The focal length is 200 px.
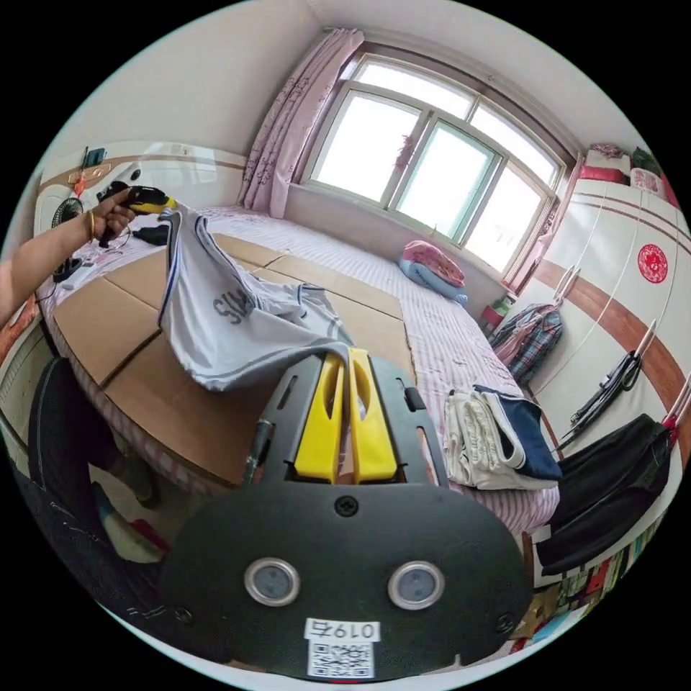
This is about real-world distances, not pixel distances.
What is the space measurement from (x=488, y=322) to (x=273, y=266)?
2.798 meters

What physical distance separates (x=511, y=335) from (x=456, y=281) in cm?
83.4

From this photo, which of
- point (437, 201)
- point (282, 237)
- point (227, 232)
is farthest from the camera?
point (437, 201)

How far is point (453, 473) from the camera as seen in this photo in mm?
432

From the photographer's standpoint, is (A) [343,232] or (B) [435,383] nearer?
(B) [435,383]

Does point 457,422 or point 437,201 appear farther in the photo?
point 437,201

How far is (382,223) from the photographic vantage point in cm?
209.0

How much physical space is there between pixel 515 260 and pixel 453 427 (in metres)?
3.245

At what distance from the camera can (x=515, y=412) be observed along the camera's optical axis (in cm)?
50.8

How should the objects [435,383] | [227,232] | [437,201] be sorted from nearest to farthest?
1. [435,383]
2. [227,232]
3. [437,201]

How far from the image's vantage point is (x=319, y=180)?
2.151 m

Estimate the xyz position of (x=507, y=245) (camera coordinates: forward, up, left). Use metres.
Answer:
(2.165, 1.537, -2.379)

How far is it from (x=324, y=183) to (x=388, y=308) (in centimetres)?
230.7

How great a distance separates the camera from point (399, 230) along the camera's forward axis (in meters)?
2.104

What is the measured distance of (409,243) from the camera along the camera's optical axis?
1.988m

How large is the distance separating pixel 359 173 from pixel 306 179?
70.3 cm

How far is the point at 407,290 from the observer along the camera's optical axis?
5.010 feet

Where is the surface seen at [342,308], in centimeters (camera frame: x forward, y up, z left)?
(86.7, 18.0, 0.9)

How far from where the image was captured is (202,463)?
0.888 ft

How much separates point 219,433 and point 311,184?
2.950m

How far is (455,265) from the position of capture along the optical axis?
182.4cm

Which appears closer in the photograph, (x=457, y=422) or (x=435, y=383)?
(x=457, y=422)

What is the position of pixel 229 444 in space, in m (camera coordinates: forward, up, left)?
(0.319, -0.177, 0.216)
